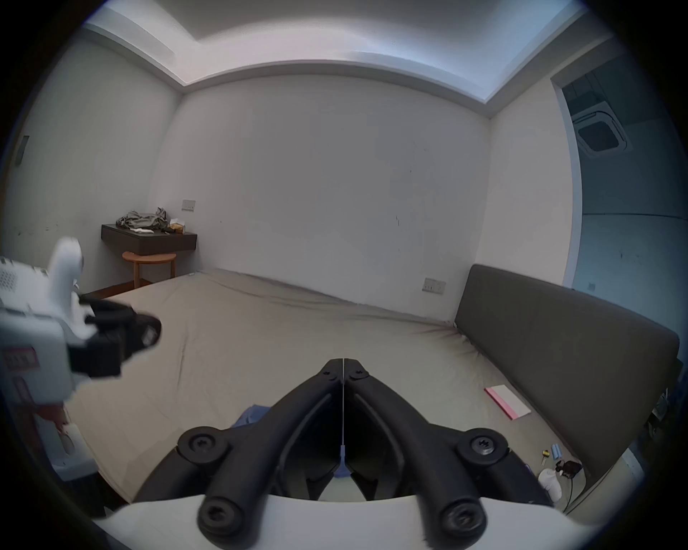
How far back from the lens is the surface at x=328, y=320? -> I'd say 108.5 centimeters.
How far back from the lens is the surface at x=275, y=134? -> I'd say 130.8 centimeters.
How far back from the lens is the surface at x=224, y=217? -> I'd say 144.2 centimeters.
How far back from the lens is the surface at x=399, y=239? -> I'd say 139.3 centimeters.
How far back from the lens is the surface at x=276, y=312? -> I'd say 102.3 centimeters.
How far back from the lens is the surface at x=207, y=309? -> I'd say 83.2 centimeters.
